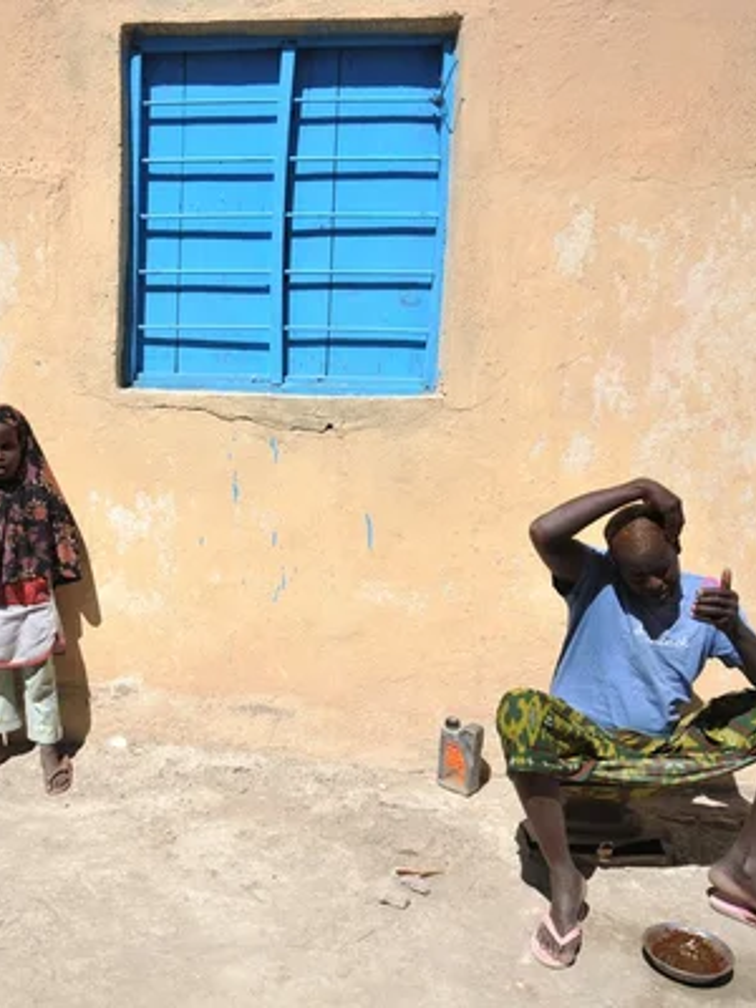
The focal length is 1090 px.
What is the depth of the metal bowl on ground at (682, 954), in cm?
280.5
